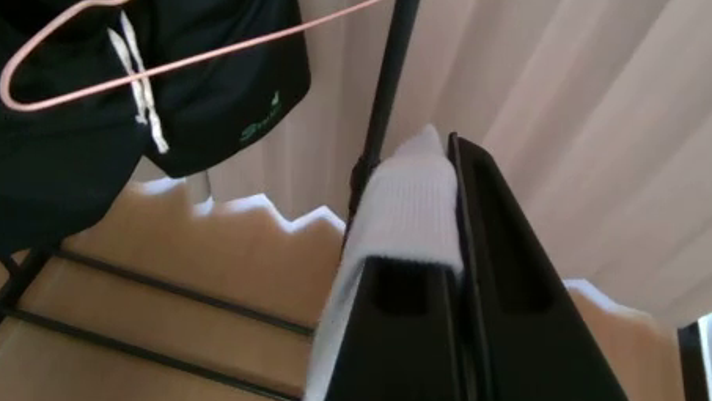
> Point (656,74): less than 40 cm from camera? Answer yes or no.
no
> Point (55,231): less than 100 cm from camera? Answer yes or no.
yes
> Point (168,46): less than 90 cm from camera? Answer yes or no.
yes
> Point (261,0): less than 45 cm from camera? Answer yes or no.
no
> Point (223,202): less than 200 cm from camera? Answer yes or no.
yes
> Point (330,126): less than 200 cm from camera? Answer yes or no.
yes
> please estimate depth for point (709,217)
107.0 cm
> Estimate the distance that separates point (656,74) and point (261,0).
67.0 cm
